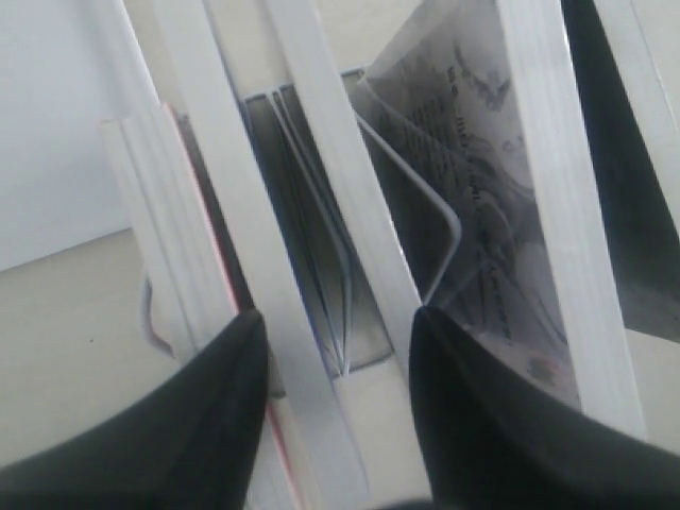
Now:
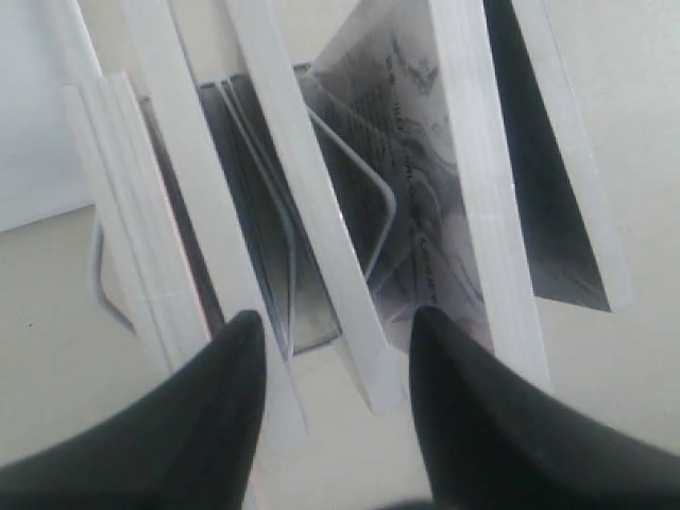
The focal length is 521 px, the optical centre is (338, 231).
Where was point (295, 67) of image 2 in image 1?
[345, 74]
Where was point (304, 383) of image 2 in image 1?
[361, 401]
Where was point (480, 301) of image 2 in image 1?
[563, 342]
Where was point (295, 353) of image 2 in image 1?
[352, 369]
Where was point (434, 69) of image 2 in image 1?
[505, 82]
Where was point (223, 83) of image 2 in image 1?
[274, 94]
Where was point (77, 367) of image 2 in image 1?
[135, 383]
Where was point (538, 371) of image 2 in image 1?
[632, 423]
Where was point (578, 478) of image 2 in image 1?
on the gripper
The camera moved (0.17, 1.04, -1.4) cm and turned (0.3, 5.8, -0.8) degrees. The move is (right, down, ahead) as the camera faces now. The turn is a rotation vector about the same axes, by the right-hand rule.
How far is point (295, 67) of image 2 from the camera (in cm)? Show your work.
Match in image 1: (345, 74)
Lens distortion: small
Corrected for the turn = (345, 74) rotated by (-0.3, -5.8, 0.8) degrees = (294, 76)
Disparity in y = 76 − 67 = 9 px, too small to triangulate
Depth ≈ 35.5 cm
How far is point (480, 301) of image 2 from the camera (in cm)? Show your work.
Match in image 1: (563, 342)
Lens distortion: small
Corrected for the turn = (563, 342) rotated by (-0.3, -5.8, 0.8) degrees = (502, 343)
Disparity in y = 343 − 301 = 42 px
Pixels from centre = 343 − 231 = 112 px
Depth = (focal length × move down − pixels from centre × move ahead) ÷ disparity = (521 × 1.04 − 112 × (-1.4)) ÷ 42 = (541.84 − (-156.8)) ÷ 42 = 698.64 ÷ 42 = 16.6 cm
